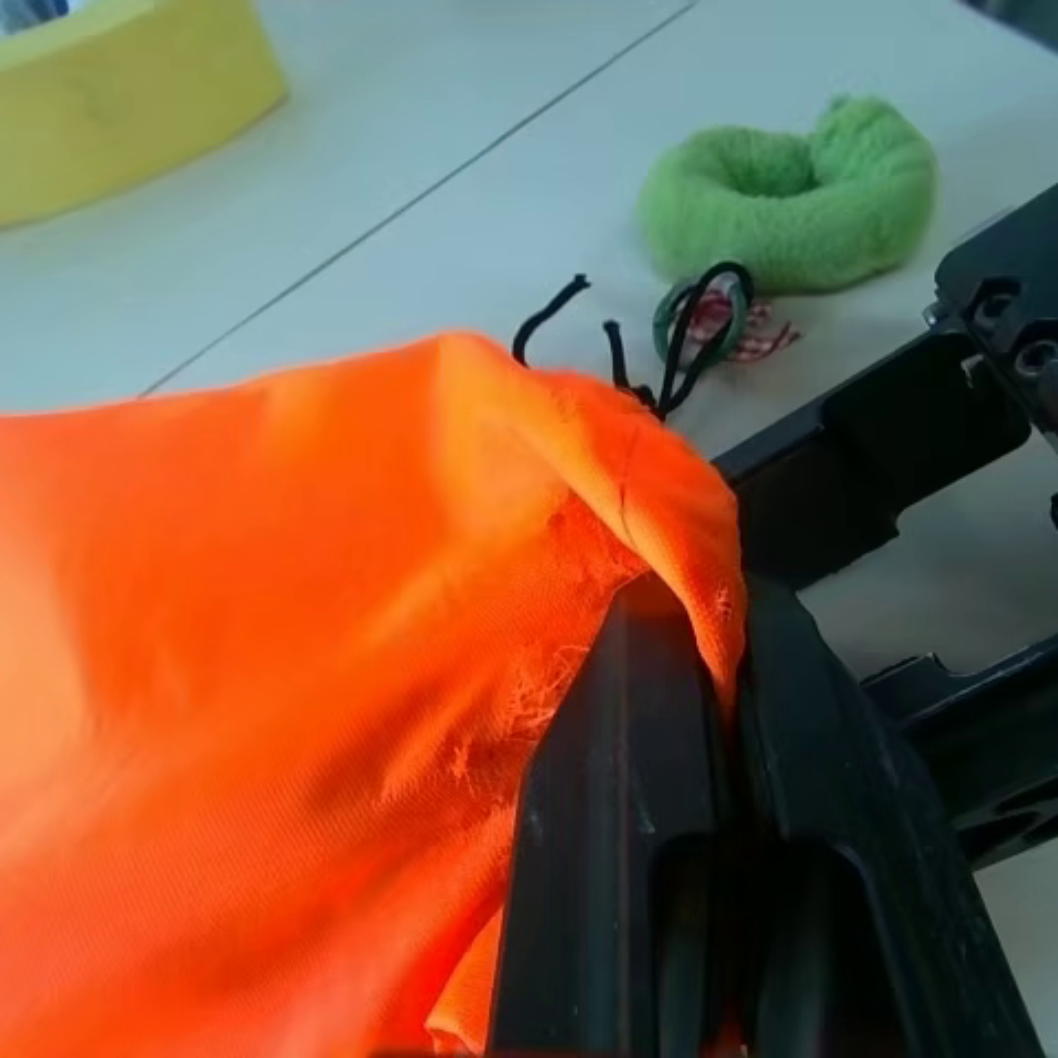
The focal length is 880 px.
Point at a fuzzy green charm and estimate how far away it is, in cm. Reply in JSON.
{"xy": [821, 210], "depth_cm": 20.5}
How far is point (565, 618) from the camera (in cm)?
9.9
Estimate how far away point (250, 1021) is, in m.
0.09
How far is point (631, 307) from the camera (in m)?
0.22
